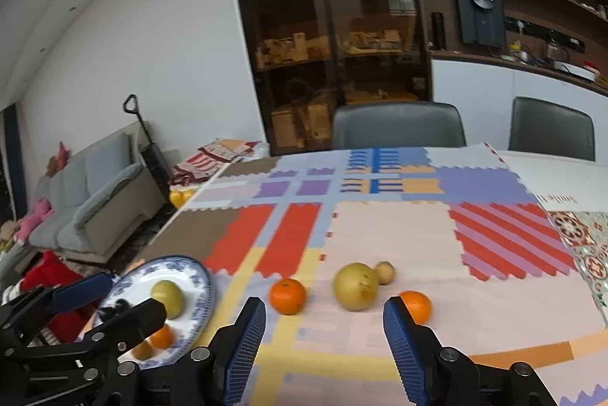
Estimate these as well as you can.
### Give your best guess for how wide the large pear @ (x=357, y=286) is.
The width of the large pear @ (x=357, y=286) is 4.7 centimetres.

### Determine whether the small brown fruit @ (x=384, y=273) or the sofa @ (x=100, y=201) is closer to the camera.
Of the small brown fruit @ (x=384, y=273) and the sofa @ (x=100, y=201), nearest the camera position is the small brown fruit.

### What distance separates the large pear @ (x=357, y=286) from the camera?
The large pear @ (x=357, y=286) appears at a camera distance of 25.6 centimetres.

